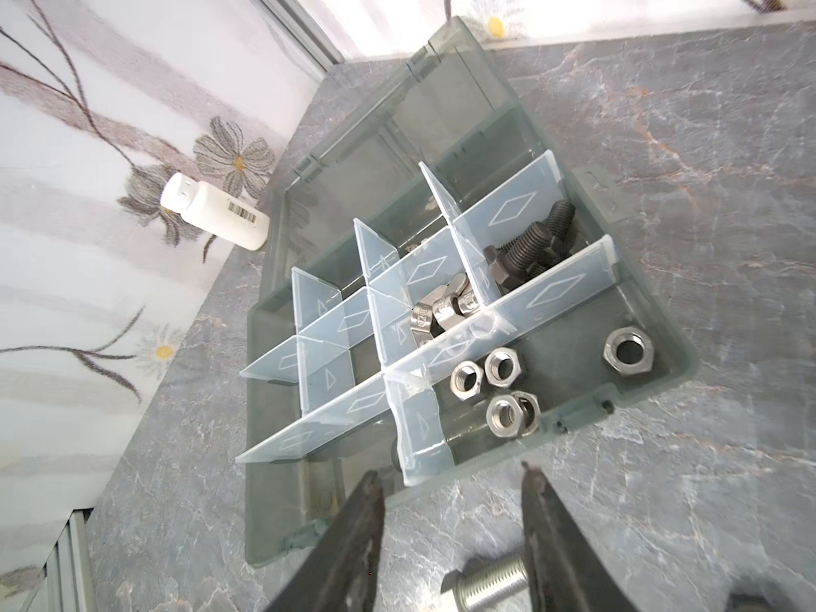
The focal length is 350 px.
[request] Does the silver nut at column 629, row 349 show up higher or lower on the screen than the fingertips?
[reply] Higher
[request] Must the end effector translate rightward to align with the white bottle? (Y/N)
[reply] N
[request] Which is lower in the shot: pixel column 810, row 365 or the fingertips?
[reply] The fingertips
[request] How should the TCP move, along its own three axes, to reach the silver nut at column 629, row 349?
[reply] 10.3 centimeters to the right, 2.7 centimeters down, 9.9 centimeters forward
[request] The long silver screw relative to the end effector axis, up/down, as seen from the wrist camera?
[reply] 13.2 centimeters down
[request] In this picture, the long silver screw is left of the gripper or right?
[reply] Right
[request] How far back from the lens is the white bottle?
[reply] ~39.3 centimeters
